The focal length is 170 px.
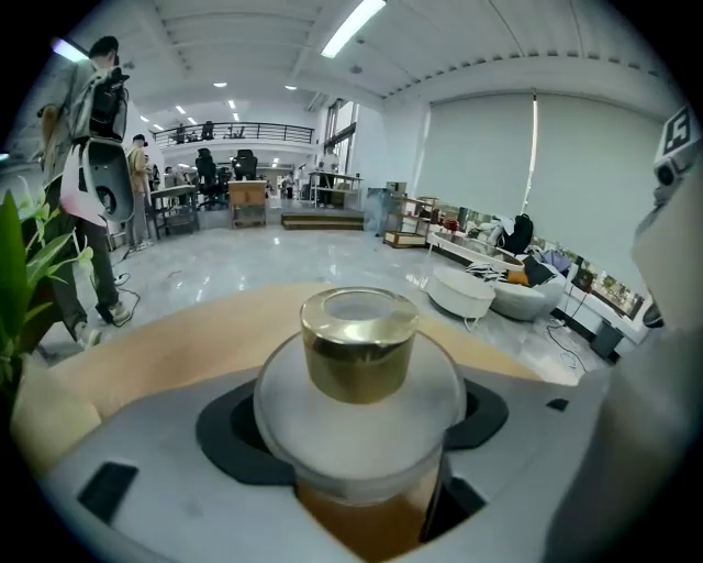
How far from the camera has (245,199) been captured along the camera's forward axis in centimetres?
211.0

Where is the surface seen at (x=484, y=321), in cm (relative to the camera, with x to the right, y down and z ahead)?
(86.4, 26.4, 92.4)

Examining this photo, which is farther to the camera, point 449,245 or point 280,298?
point 449,245

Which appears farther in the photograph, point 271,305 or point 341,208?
point 341,208

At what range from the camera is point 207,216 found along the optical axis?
7.042 ft

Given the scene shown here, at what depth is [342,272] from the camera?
1315 millimetres

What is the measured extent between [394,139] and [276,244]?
9.499 ft

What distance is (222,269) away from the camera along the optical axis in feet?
3.64

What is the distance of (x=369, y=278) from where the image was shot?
1.27m

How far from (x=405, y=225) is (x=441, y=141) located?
152.3 centimetres

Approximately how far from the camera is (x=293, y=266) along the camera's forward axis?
4.291 ft

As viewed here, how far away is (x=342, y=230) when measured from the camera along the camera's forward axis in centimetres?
275.6

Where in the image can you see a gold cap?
[359, 341]

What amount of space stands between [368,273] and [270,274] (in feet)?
2.50

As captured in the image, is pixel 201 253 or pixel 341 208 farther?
pixel 341 208

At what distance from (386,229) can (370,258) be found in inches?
36.25

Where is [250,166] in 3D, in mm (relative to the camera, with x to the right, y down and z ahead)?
(-1873, -2088, 2365)

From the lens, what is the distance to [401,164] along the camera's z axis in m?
2.56
